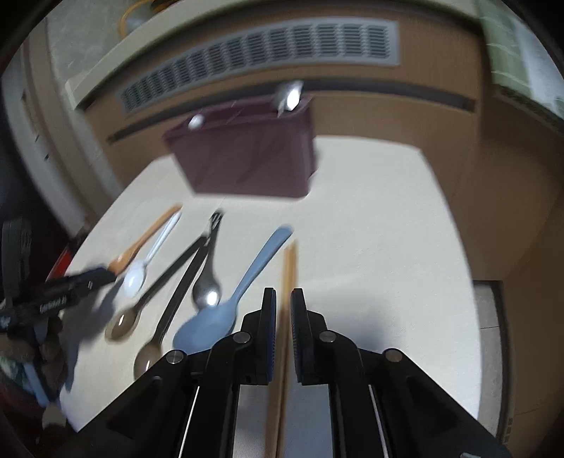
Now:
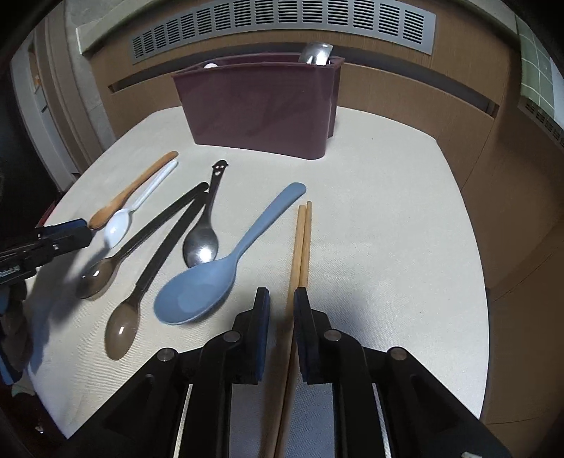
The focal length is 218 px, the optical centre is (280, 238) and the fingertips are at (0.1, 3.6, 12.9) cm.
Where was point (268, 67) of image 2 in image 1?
[242, 124]
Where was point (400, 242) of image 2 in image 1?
[384, 267]
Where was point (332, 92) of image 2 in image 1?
[304, 135]
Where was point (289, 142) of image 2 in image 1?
[275, 185]
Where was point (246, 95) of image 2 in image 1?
[230, 147]
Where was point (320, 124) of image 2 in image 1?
[299, 167]
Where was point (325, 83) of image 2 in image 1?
[296, 129]
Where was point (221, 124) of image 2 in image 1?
[214, 174]
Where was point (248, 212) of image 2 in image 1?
[244, 258]
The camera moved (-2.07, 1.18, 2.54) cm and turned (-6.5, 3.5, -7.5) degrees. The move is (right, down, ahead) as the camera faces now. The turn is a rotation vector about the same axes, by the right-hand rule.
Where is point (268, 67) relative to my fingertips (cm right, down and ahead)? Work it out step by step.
Match in image 1: (242, 124)
Lens distortion: significant, but it mostly cancels in the depth
Corrected for the turn = (242, 124) rotated by (6.5, -3.5, 7.5) degrees = (243, 84)
Shift in x = 243 - 268 = -25 px
Pixels from centre = 243 - 280 = -37 px
Depth = (focal length · move right - pixels from centre · move ahead) / shift = (218 · (-2.07) - (-37) · 2.54) / (-25) = (-451.26 - (-93.98)) / (-25) = -357.28 / (-25) = 14.3 cm
Right of the camera ≈ -1.0 cm
Down from the camera ≈ -14.6 cm
From the fingertips = (right, down, depth) - fingertips = (-1.0, -14.6, 14.3) - (0.1, 3.6, 12.9) = (-1.1, -18.2, 1.4) cm
Would the fingertips close on that exact spot? no
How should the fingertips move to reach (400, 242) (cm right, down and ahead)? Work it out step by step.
Match in image 1: (384, 267)
Lens distortion: too large to triangulate
Depth by eye ≈ 15.7 cm
Right of the camera ≈ 9.8 cm
Down from the camera ≈ 0.3 cm
From the fingertips = (right, down, depth) - fingertips = (9.8, 0.3, 15.7) - (0.1, 3.6, 12.9) = (9.7, -3.3, 2.8) cm
Would the fingertips close on that exact spot? no
